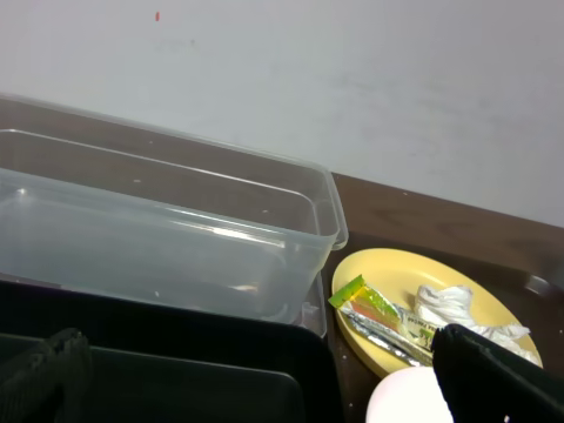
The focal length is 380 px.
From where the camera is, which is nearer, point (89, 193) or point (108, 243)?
point (89, 193)

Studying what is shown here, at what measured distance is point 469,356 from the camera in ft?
0.272

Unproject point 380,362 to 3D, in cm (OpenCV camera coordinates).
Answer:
(7.8, 12.2, 31.1)

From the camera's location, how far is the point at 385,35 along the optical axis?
0.527 m

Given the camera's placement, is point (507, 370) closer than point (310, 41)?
Yes

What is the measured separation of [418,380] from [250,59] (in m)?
0.457

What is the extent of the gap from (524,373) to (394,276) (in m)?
0.349

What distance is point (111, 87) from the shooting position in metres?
0.569

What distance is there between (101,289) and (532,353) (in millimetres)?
371

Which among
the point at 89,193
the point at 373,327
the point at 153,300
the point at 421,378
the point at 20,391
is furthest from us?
the point at 373,327

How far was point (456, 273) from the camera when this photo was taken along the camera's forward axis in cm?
41.3

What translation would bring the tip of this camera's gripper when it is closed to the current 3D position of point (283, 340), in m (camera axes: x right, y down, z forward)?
(0.008, 0.057, 0.175)

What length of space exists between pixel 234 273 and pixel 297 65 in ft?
1.209

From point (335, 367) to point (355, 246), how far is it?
0.696ft

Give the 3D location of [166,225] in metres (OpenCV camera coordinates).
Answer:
(-0.080, 0.009, 0.259)

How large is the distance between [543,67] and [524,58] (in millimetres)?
31

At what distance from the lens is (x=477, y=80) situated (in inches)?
21.76

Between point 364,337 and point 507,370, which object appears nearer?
point 507,370

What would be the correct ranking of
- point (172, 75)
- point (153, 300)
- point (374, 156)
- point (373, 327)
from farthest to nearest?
1. point (374, 156)
2. point (172, 75)
3. point (373, 327)
4. point (153, 300)

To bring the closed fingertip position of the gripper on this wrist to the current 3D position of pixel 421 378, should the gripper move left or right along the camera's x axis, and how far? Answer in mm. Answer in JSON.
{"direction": "right", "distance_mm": 101}

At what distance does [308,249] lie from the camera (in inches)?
10.60

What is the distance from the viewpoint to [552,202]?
0.644m

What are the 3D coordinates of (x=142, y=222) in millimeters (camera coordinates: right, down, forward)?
(-96, 8, 258)

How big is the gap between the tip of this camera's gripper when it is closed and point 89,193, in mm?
192

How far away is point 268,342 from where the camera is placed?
270 mm

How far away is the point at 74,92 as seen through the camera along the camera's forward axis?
1.884 ft

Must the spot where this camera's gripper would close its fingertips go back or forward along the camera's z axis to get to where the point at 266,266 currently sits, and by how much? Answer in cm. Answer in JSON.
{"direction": "forward", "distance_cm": 18.8}
